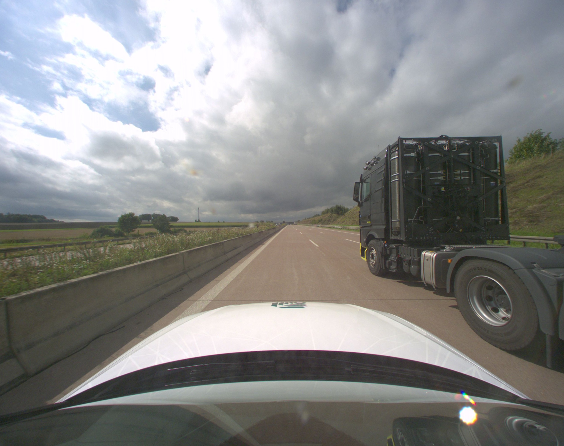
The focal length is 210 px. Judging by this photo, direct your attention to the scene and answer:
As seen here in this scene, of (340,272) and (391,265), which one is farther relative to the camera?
(340,272)

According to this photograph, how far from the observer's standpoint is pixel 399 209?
4.75 metres

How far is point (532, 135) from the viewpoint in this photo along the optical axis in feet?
12.6

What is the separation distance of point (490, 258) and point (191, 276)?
20.5 feet

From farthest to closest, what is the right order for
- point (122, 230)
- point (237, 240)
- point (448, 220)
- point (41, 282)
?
point (122, 230), point (237, 240), point (448, 220), point (41, 282)

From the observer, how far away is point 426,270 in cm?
414

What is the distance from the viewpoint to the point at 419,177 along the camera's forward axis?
4009mm

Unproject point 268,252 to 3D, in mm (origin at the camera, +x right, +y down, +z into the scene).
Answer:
(-917, 1625, 11309)

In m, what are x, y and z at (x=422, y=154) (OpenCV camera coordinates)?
(2.55, -1.25, 3.93)

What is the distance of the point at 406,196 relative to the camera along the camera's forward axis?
4537 mm

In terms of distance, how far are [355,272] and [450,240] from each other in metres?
3.27

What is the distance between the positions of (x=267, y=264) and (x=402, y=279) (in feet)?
15.5

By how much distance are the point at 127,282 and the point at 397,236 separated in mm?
5506

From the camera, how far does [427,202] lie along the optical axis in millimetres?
3867

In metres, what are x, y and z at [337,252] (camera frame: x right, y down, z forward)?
(2.65, 1.58, 10.94)

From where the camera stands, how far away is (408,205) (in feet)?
14.8

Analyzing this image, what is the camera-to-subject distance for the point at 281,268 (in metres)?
7.15

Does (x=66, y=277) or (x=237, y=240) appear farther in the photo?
(x=237, y=240)

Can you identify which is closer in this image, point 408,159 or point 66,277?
point 66,277

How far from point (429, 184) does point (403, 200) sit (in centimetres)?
79

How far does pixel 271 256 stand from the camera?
383 inches

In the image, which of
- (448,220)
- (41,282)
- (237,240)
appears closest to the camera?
(41,282)

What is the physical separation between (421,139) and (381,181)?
1924 millimetres
